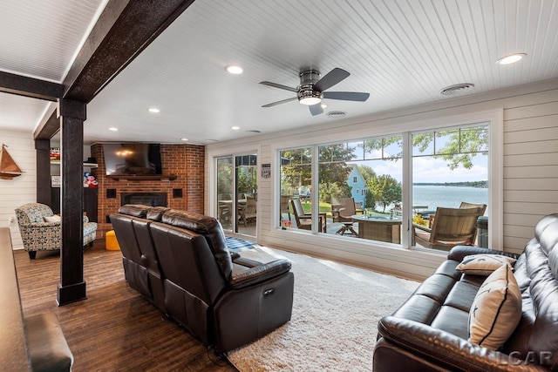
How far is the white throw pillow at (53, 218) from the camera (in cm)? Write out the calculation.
Endpoints: (44, 220), (61, 217)
Actual size ≈ 31.6 cm
Size in the image = √((61 - 44)² + (220 - 217)²) = 17 px
Focal length ≈ 270 px
Depth = focal length × actual size / size in the image = 270 × 31.6 / 17 = 501.9 cm
